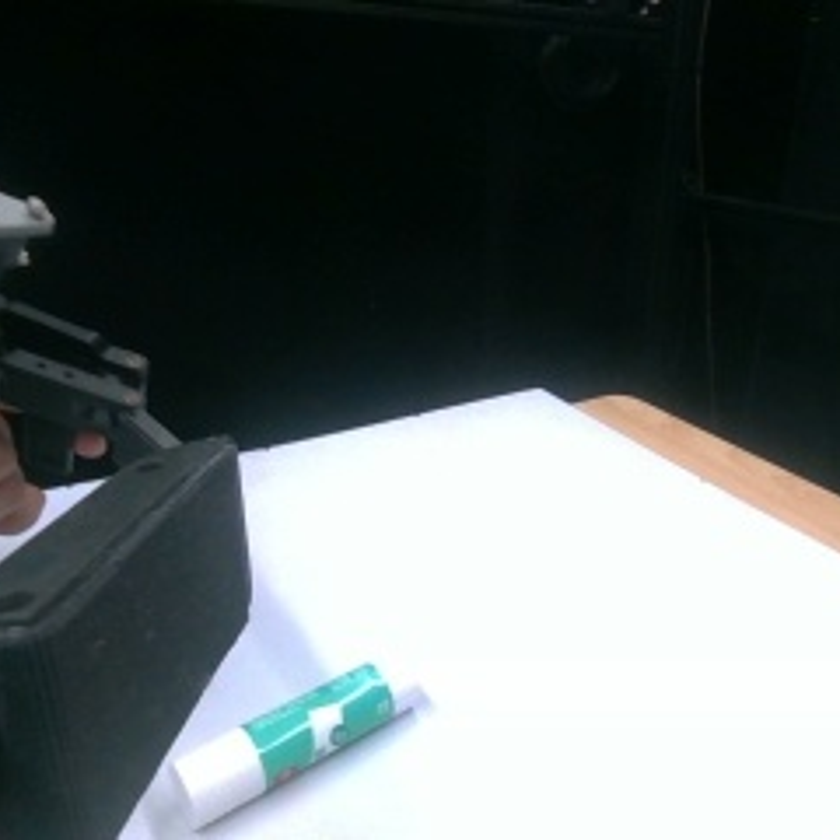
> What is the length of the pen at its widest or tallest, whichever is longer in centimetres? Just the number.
8.4
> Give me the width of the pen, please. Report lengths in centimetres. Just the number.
2.5
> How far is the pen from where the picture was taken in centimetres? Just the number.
27.4
